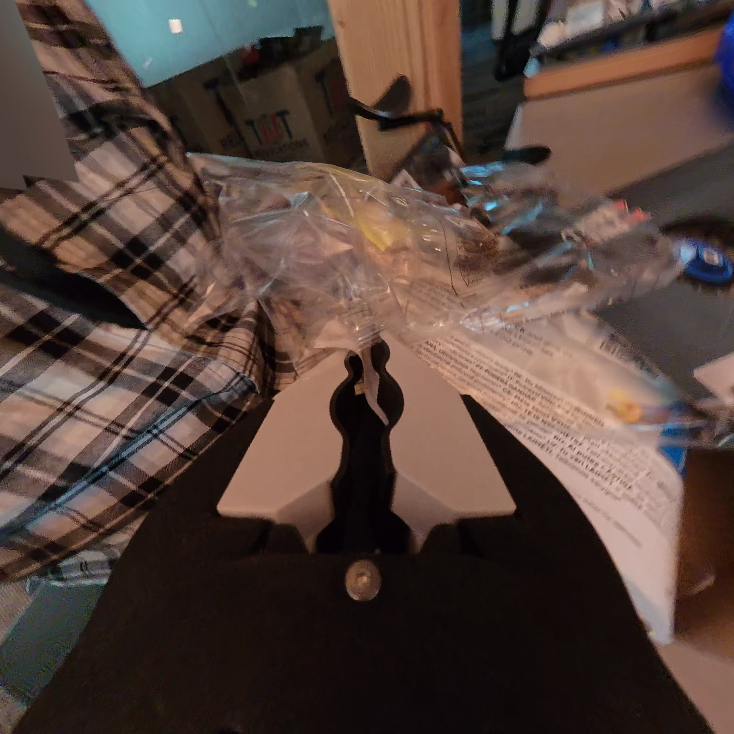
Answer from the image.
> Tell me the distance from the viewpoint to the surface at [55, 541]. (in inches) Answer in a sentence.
The surface at [55, 541] has a depth from the camera of 8.1 in.
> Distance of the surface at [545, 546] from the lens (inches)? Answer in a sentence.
The distance between the lens and the surface at [545, 546] is 2.3 in.
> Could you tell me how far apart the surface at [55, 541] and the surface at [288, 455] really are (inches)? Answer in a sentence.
The real-world distance between the surface at [55, 541] and the surface at [288, 455] is approximately 9.7 in.
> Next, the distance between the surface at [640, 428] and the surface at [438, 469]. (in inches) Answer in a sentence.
The distance separating the surface at [640, 428] and the surface at [438, 469] is roughly 3.4 in.
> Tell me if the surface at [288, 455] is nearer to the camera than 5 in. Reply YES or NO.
YES
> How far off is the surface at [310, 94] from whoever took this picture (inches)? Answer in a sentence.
The surface at [310, 94] is at a depth of 91.3 in.
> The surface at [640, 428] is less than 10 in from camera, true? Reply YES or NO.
YES
